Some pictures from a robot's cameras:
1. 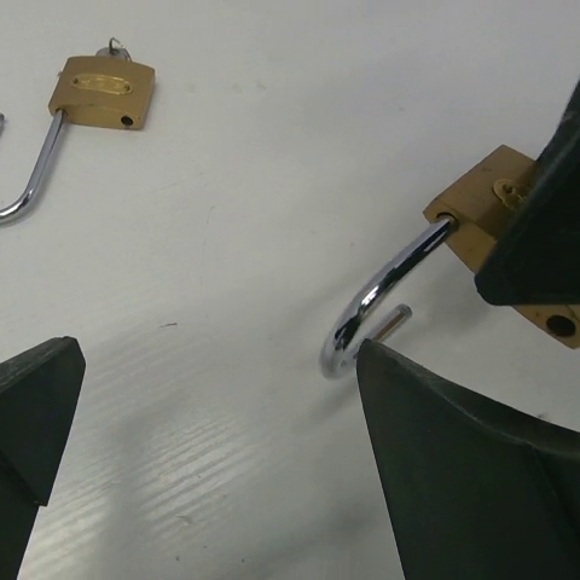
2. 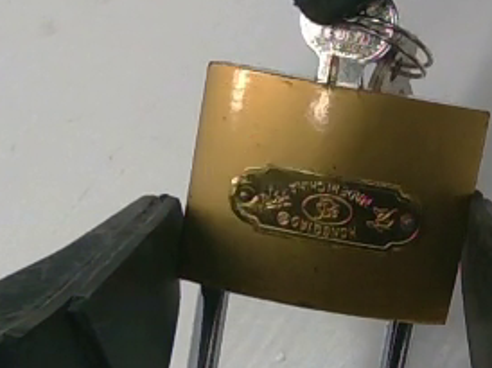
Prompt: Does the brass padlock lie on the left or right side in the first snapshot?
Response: Left

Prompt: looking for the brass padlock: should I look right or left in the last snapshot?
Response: Right

